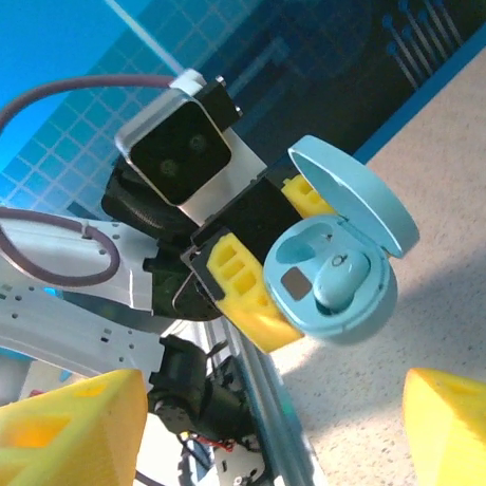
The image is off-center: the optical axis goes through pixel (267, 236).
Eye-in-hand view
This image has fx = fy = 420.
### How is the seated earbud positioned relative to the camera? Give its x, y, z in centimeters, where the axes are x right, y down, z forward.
(2.3, 1.3, 13.4)

